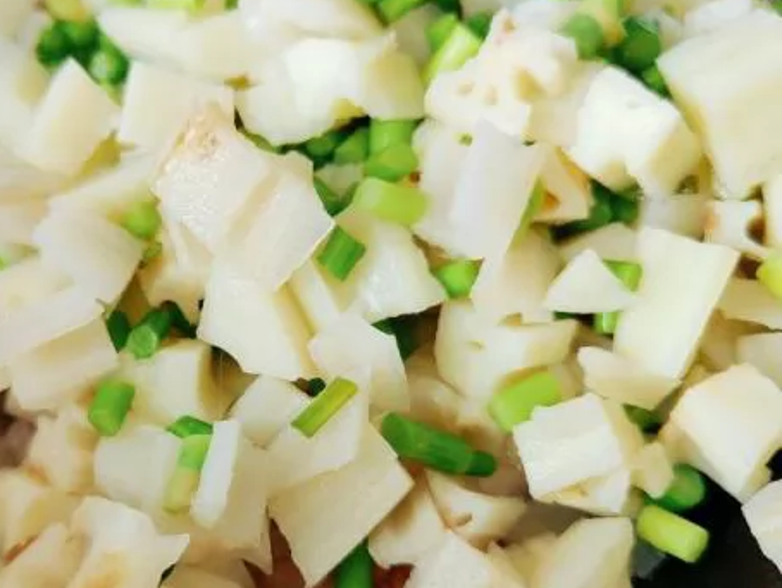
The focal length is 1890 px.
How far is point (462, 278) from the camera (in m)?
0.331
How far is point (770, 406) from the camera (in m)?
0.320
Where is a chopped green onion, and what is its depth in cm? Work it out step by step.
Pixel: (434, 447)
Edge pixels: (381, 425), (493, 471)
Size in pixels = √((493 - 381)² + (471 - 425)²) = 121 px
True size ≈ 2.1 cm
Depth = focal length × true size / size in pixels = 1890 × 2.1 / 121 = 32.8 cm
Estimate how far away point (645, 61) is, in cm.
34.6
